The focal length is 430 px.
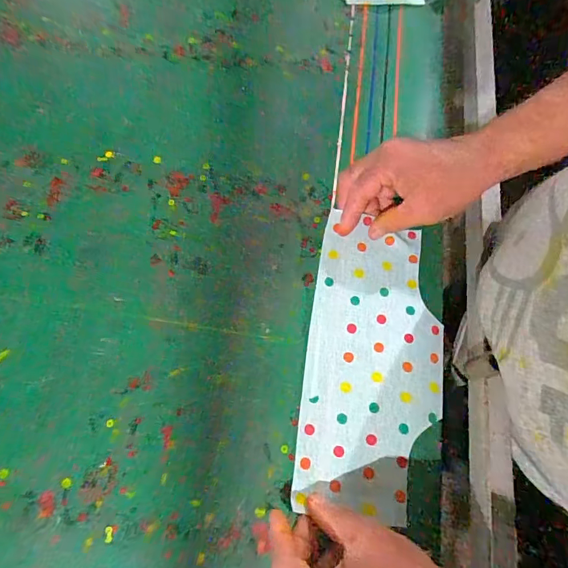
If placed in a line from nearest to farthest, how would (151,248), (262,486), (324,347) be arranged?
(262,486) → (324,347) → (151,248)

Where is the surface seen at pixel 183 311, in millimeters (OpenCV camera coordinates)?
(-102, 28, 435)

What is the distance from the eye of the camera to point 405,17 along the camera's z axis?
1.895 ft

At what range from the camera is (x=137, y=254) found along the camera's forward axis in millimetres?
452

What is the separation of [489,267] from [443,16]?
41.5 centimetres

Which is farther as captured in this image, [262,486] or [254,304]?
[254,304]

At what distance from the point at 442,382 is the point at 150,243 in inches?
12.96

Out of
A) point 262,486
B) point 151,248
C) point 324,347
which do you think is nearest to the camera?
point 262,486

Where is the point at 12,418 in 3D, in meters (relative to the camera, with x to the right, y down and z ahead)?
(-0.257, 0.128, 0.404)

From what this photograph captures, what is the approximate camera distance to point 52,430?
400 mm

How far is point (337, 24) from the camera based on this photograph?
0.56 metres

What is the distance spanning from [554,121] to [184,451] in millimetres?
430

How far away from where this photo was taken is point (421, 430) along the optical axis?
1.289 ft

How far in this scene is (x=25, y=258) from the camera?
1.471ft

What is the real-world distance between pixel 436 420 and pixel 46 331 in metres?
0.39

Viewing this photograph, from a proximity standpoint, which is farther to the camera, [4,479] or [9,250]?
[9,250]

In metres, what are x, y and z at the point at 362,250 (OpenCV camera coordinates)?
(0.081, -0.034, 0.439)

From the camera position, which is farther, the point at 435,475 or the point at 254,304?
the point at 254,304

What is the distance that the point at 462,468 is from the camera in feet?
1.25

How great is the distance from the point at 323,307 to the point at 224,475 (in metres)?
0.18

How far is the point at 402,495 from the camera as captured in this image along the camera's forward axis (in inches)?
14.55

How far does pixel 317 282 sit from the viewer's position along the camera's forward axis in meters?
0.43

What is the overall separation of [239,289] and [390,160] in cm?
19.5
